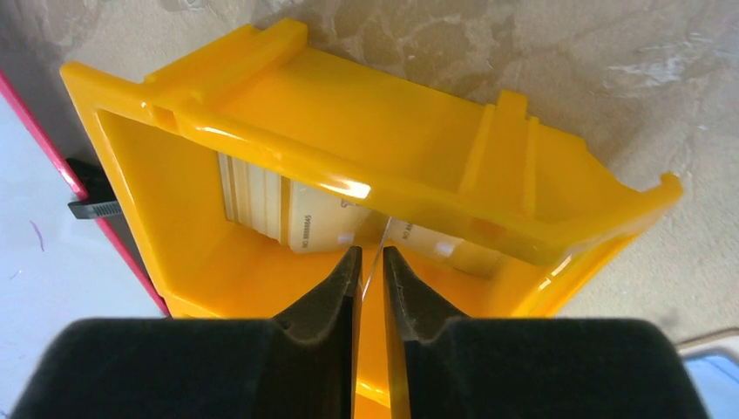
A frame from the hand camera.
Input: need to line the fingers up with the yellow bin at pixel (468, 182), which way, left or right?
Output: right
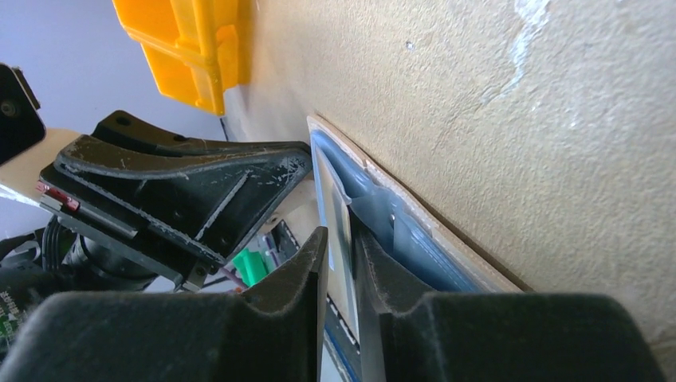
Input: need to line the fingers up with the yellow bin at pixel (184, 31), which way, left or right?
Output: left
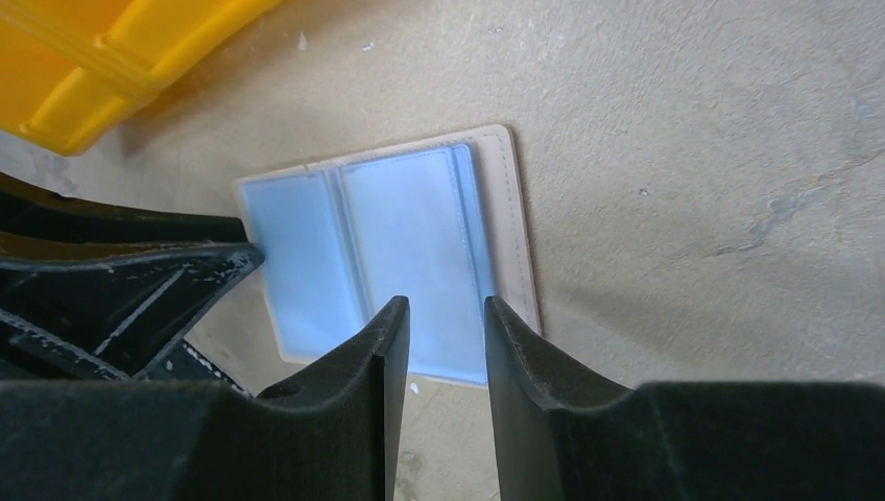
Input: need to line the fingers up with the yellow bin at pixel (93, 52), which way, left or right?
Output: left
